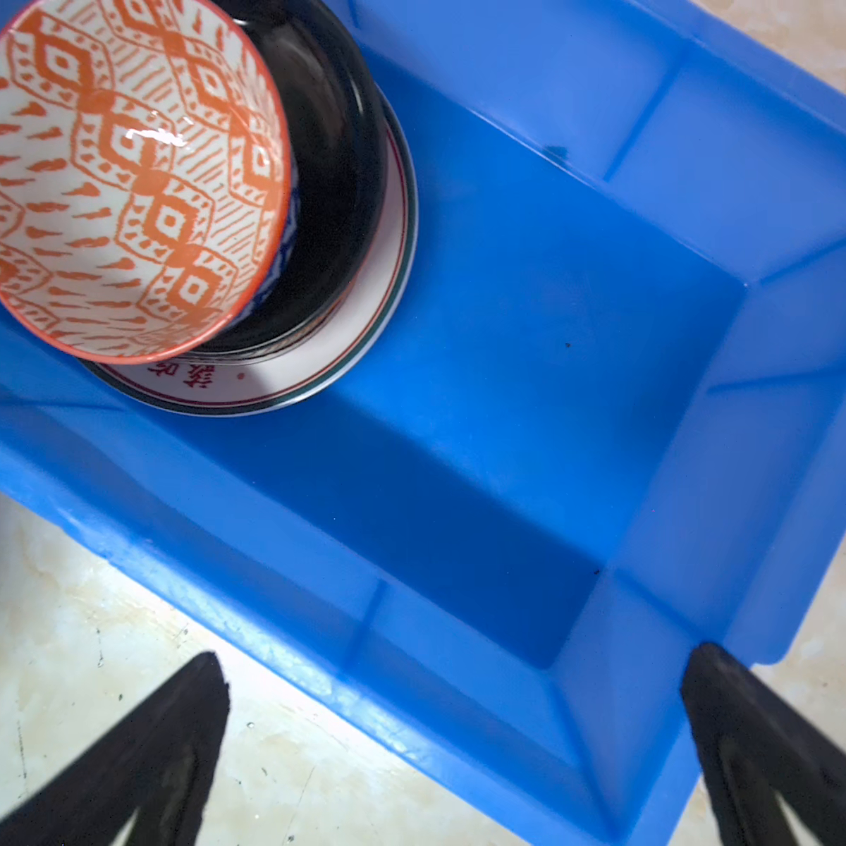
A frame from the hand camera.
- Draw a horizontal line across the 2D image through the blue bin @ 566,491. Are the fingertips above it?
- No
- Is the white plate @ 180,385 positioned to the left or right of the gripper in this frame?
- Left
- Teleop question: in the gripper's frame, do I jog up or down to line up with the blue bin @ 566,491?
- Down
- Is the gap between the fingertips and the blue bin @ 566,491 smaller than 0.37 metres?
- Yes
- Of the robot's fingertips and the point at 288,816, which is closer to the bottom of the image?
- The point at 288,816
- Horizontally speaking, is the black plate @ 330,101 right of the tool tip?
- No
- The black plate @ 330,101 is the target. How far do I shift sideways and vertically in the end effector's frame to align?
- 0.050 metres left, 0.104 metres up
